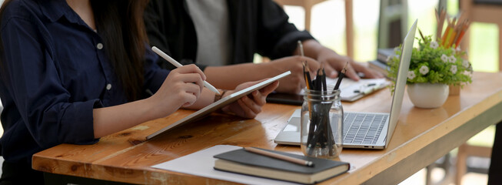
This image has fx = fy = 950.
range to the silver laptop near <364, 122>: 188 centimetres
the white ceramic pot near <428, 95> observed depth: 200 centimetres
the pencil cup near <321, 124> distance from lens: 165 centimetres
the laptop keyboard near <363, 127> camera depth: 183 centimetres
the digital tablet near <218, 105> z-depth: 174 centimetres
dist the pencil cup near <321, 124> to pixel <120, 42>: 56 centimetres
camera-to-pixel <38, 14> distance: 181 centimetres
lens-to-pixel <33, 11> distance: 180 centimetres
